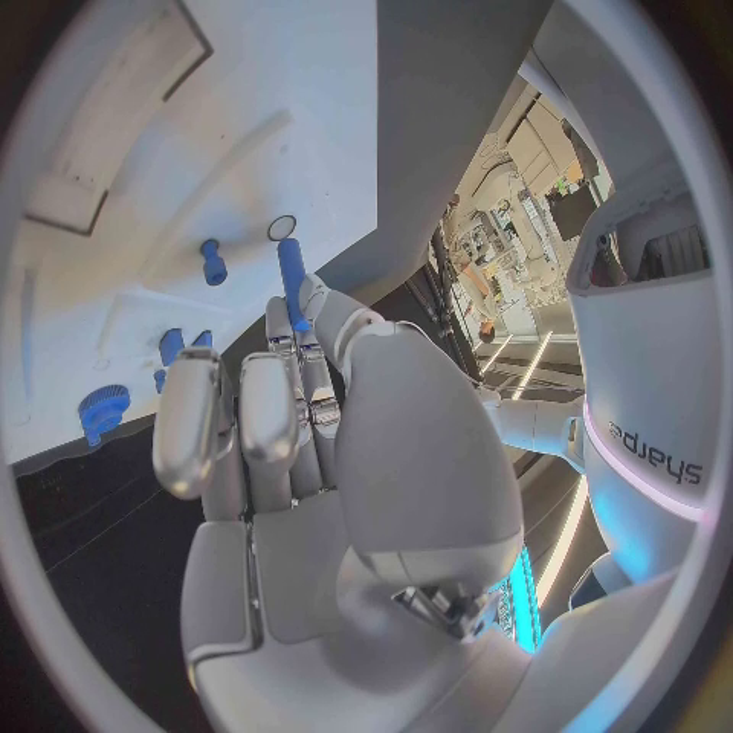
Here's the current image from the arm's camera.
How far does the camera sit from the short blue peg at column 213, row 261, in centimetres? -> 9.4 cm
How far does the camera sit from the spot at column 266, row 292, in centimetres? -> 19.7 cm
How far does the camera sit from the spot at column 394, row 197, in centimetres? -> 19.0 cm
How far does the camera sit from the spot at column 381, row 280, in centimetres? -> 46.3 cm
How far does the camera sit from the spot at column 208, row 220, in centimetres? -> 8.4 cm
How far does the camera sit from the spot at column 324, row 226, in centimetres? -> 16.7 cm
